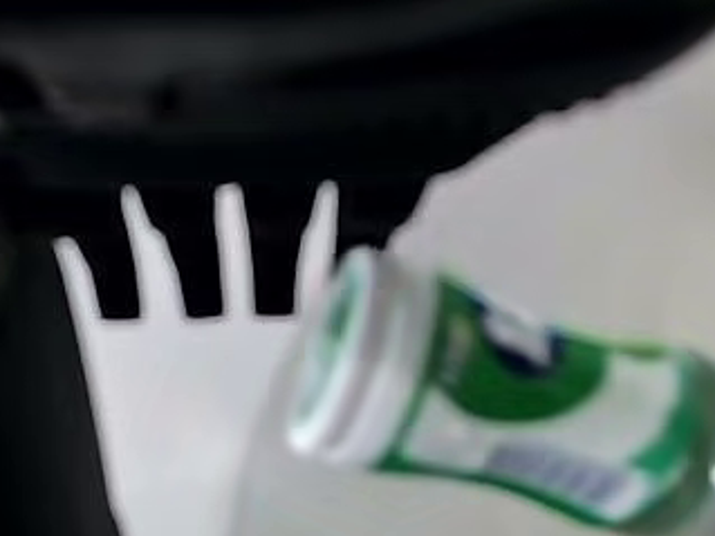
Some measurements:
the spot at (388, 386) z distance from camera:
15.0cm.
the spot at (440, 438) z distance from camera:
15.2cm.
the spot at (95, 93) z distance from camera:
5.6cm.
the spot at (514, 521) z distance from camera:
23.6cm.
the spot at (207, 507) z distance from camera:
84.4cm.
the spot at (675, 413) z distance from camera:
15.2cm.
